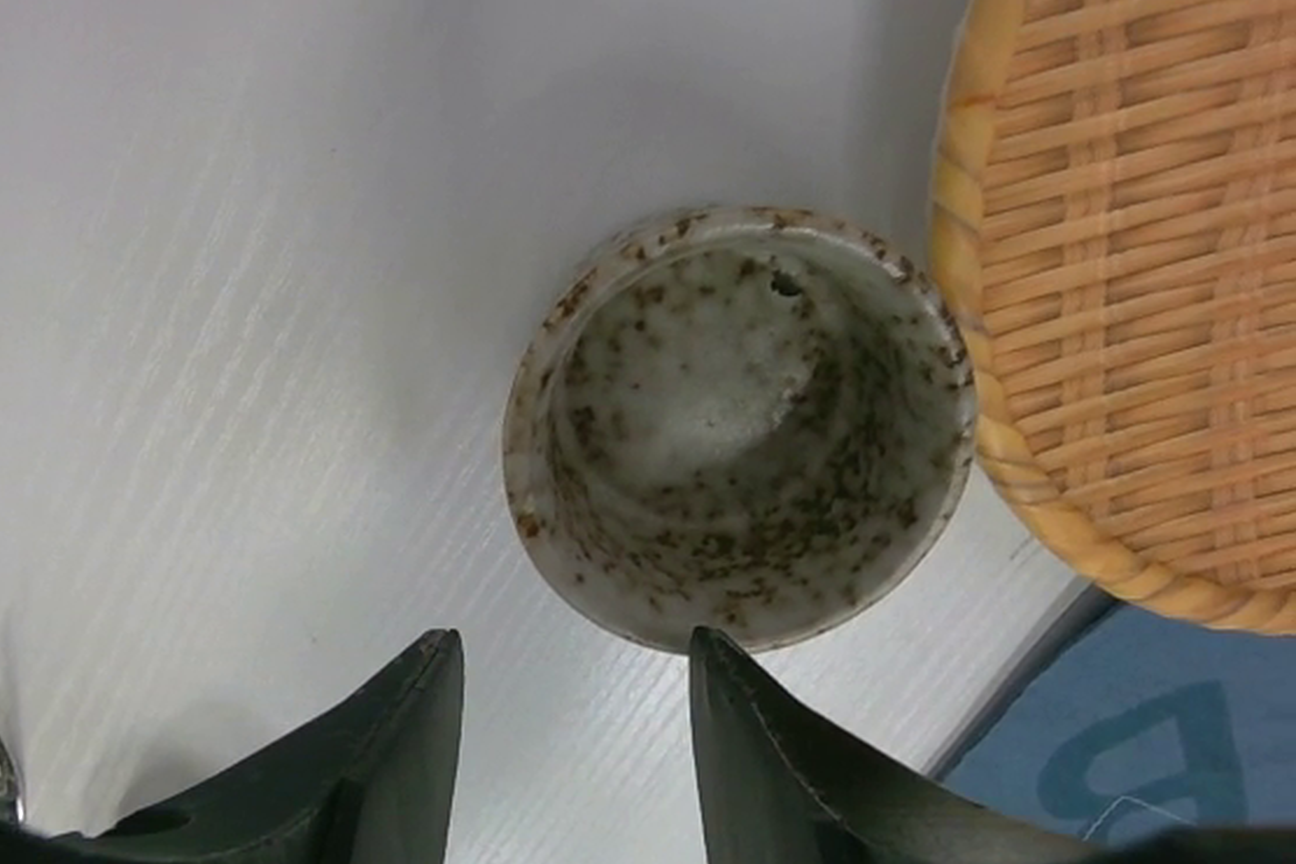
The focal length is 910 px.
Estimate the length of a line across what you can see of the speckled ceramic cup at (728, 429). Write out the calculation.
Actual span ≈ 7.3 cm
Opposite edges: (502, 429), (975, 429)
Span in the image = 975 - 502 = 473 px
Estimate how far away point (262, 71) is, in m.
0.148
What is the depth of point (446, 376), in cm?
17.2
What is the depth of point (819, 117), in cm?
15.5
